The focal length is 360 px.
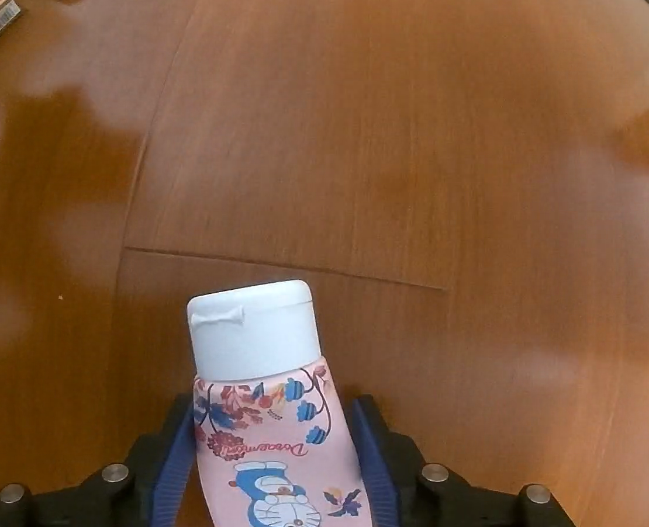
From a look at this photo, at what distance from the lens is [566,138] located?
14.6 centimetres

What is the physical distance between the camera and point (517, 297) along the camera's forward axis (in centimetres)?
12.6

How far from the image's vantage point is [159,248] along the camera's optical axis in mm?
109

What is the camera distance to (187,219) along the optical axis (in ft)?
0.370

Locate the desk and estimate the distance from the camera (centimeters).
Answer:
(454,146), 13.1 centimeters

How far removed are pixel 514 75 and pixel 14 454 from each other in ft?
0.955

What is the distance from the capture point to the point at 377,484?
0.270 ft

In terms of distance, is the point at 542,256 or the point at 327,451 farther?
the point at 542,256

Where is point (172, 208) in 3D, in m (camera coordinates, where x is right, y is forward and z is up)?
(-0.051, 0.113, 0.020)

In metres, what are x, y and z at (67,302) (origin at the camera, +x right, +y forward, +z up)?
(-0.092, 0.105, -0.012)

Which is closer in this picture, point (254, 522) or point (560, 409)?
point (254, 522)

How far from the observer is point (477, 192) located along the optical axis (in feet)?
0.423

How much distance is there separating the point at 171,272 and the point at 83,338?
4.2 cm

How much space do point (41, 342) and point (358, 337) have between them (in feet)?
0.385

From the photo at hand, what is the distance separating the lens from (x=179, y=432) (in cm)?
8.9

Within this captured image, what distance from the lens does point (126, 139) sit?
11.6cm

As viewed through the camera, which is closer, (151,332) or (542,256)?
(151,332)

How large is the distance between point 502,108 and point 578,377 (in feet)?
0.404

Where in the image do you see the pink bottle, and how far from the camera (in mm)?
(283, 471), 92 mm
